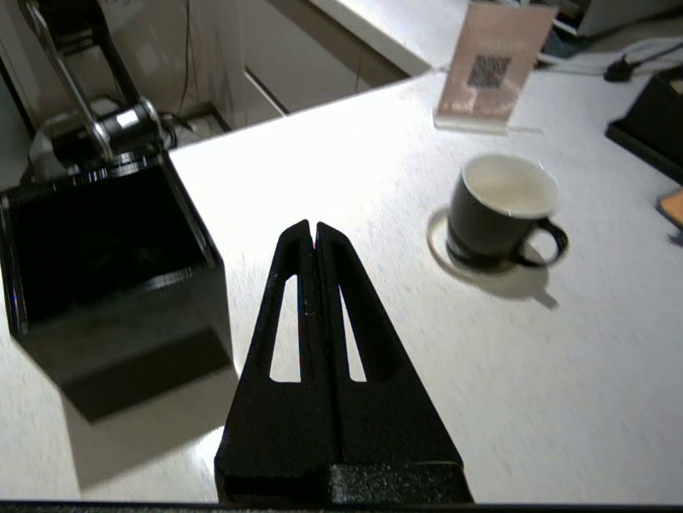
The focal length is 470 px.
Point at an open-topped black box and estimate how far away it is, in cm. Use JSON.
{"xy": [128, 350], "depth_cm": 33.0}
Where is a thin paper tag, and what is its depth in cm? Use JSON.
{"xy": [504, 29], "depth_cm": 54.1}
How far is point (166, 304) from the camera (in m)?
0.310
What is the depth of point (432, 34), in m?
0.799
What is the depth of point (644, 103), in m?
0.570
